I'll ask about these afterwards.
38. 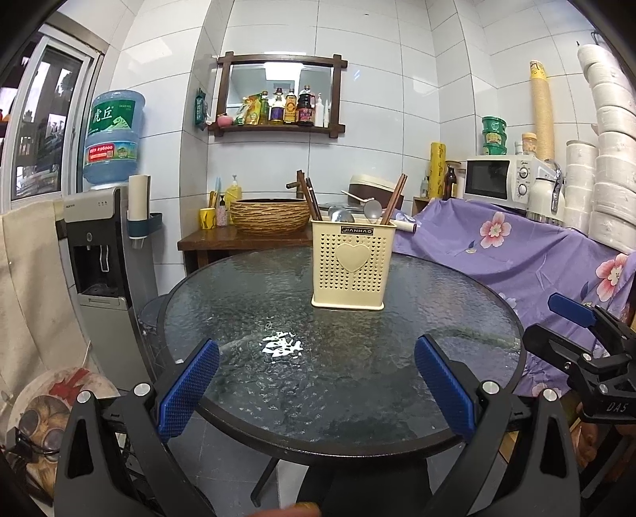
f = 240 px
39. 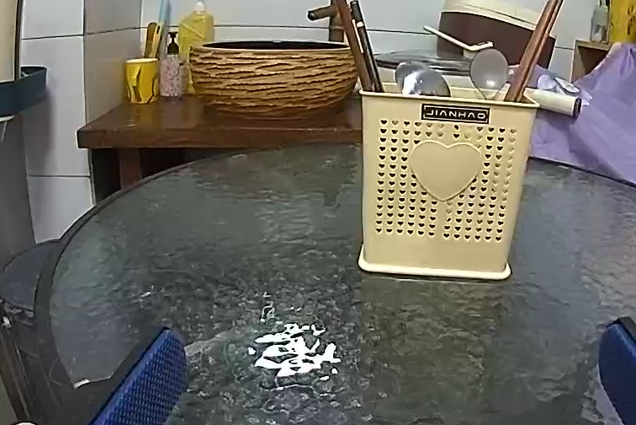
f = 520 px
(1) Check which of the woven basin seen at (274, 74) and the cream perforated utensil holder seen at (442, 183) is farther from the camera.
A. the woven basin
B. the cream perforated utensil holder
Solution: A
